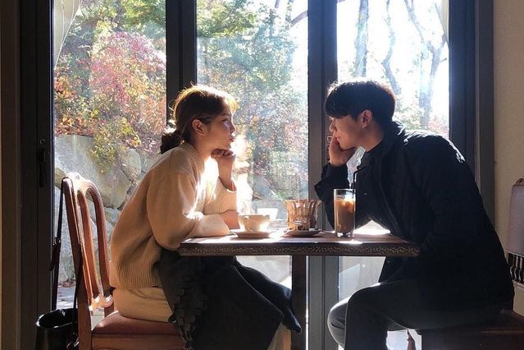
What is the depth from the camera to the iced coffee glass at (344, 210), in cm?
202.5
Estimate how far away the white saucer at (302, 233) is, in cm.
204.5
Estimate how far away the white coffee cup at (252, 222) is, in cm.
205.7
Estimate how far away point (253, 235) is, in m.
1.988
